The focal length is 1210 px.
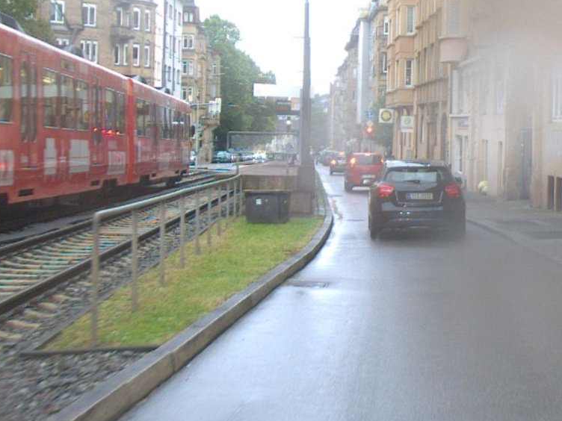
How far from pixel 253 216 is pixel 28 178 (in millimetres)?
4538

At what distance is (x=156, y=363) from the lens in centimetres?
829

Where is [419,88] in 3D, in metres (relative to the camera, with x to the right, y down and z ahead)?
(7.89, -6.65, 68.38)

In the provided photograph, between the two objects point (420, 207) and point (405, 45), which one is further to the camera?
point (405, 45)

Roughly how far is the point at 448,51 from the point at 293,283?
3725 cm

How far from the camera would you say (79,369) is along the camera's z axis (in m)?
8.39

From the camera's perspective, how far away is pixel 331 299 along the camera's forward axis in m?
12.9

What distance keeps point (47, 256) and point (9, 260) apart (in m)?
1.59

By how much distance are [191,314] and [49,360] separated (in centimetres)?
231

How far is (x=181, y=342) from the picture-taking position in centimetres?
896

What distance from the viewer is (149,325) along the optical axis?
10.2 m

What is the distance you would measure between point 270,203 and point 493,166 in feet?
62.5

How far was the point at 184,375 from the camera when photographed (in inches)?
337

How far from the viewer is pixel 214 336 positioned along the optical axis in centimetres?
986

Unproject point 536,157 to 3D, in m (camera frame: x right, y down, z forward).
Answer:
(7.13, -1.41, 33.25)

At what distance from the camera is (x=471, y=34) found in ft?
150

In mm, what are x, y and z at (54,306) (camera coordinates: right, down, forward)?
(-2246, 907, 12446)

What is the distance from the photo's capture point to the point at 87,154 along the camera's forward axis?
2849cm

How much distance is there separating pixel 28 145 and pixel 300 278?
9365 mm
